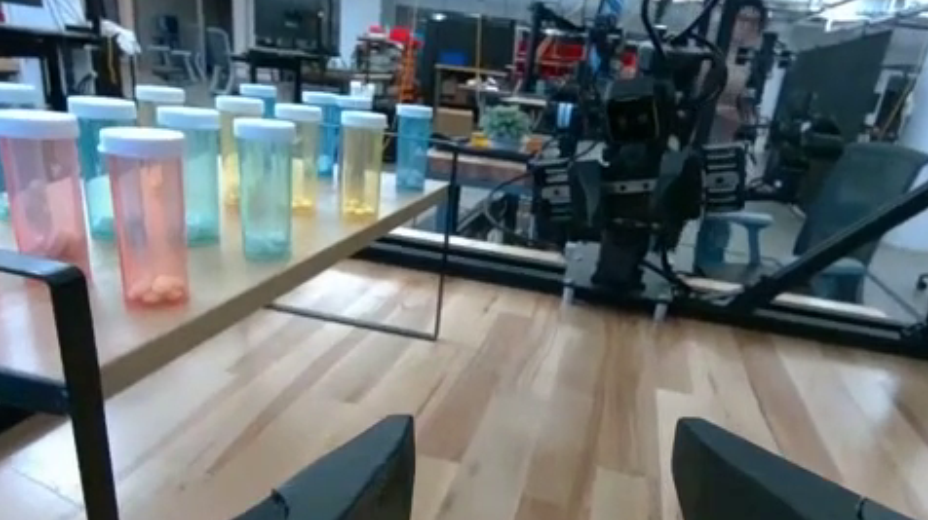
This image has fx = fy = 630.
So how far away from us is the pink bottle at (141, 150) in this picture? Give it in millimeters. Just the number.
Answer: 205
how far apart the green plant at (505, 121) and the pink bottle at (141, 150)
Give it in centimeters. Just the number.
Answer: 181.9
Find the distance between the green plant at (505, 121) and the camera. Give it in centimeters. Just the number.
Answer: 191.8
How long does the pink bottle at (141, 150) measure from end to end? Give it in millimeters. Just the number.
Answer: 61
